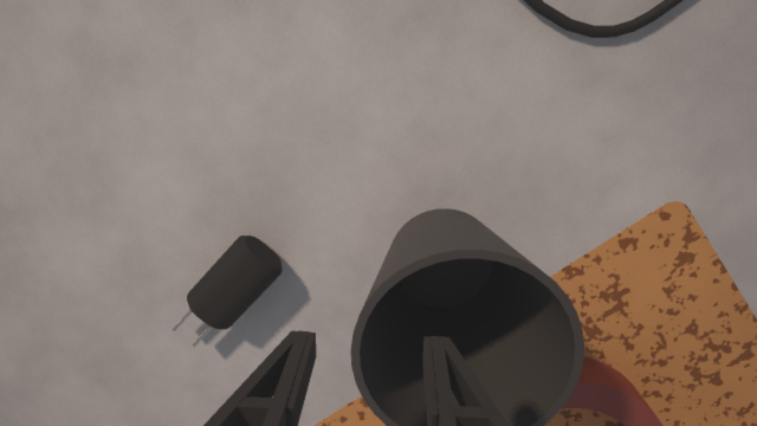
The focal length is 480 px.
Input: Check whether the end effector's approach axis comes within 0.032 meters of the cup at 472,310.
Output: no
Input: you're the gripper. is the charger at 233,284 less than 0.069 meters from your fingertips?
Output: no
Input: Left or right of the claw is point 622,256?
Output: right
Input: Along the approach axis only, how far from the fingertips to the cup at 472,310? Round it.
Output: 0.10 meters
